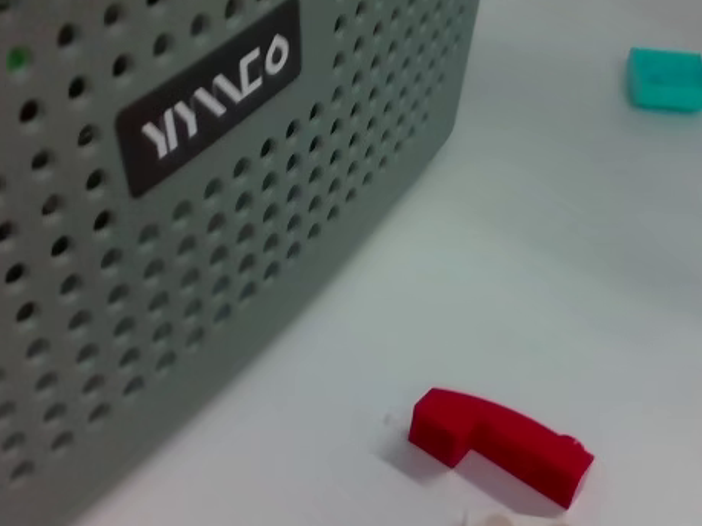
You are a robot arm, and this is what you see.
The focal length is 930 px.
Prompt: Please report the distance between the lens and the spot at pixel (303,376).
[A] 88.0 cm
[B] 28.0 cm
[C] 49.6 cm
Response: B

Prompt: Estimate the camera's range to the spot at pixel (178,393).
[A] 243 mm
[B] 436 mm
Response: A

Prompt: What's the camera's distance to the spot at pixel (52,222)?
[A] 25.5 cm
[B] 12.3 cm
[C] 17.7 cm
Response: C

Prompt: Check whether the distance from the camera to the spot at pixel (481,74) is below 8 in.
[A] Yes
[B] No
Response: B

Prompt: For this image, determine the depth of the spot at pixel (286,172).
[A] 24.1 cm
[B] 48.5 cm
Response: A

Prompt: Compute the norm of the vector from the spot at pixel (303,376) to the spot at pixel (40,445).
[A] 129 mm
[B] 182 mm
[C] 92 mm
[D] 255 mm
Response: C

